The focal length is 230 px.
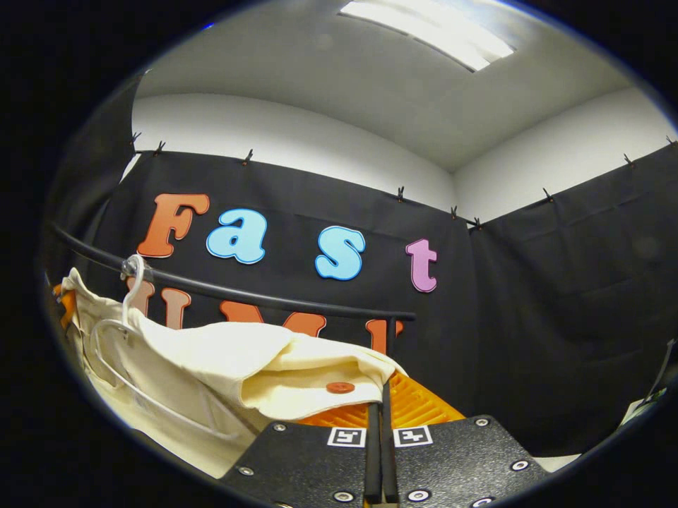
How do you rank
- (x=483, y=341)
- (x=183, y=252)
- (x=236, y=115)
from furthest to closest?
(x=236, y=115) → (x=483, y=341) → (x=183, y=252)

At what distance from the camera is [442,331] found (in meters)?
0.92

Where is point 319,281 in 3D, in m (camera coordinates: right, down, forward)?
(-0.077, 0.122, 0.869)

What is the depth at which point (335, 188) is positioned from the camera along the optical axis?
1.08m

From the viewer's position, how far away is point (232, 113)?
1.36m

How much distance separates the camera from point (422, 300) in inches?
37.80

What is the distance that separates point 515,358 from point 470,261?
0.69m

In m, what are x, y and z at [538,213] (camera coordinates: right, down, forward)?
(1.095, -0.275, 0.871)

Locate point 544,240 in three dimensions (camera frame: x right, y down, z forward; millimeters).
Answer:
(1037, -87, 796)

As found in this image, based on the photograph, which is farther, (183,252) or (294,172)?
(294,172)

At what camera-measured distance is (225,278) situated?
2.512 feet

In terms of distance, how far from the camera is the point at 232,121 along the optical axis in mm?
1358

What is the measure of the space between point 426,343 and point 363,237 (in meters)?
0.62

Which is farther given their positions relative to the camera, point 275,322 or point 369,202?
point 369,202

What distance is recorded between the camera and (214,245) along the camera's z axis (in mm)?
788

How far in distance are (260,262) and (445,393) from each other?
3.450ft

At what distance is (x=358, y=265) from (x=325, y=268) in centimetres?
14.8

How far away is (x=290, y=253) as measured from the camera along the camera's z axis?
0.89 metres

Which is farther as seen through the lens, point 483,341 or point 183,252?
point 483,341

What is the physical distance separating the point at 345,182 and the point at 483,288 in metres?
1.01

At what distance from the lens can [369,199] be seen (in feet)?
3.72

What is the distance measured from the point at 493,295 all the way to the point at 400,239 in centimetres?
62.1

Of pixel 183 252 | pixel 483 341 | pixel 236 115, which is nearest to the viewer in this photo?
pixel 183 252
